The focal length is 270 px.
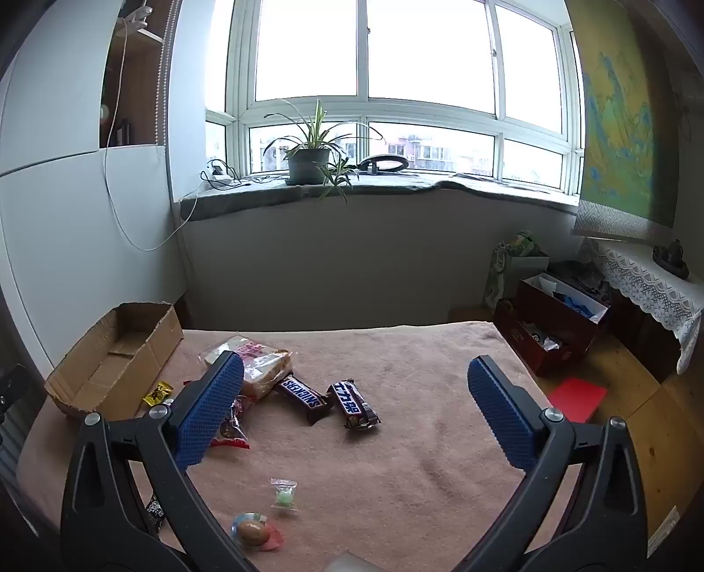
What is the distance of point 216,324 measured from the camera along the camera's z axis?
93.0cm

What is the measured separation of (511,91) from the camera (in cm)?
126.5

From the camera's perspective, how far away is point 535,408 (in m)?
0.067

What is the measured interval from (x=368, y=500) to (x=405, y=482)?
4.2cm

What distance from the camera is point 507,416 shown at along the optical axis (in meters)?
0.071

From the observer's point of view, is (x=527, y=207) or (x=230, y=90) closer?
(x=527, y=207)

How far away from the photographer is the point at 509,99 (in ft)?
4.245

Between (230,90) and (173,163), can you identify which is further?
(230,90)

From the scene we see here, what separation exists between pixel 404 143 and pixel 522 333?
1230mm

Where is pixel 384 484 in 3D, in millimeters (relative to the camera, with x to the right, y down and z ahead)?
(30, 203, 209)

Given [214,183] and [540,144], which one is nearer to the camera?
[214,183]

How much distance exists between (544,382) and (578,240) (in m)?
0.721

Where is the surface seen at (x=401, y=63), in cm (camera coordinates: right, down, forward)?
(28.5, -128.3, 122.7)

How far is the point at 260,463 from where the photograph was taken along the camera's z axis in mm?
226

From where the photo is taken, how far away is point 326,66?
1.209 m

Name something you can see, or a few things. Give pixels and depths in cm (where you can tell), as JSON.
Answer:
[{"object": "red card", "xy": [576, 395]}, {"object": "green candy", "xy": [284, 494], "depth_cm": 18.7}, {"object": "wrapped sandwich", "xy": [259, 363], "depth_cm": 31.8}, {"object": "pink cloth", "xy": [418, 462], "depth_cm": 23.0}, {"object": "egg-shaped sweet", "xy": [255, 530]}, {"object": "yellow candy", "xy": [157, 393], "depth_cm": 28.2}]

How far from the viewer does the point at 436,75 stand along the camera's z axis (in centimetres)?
126.8

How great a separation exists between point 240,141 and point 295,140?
77.9cm
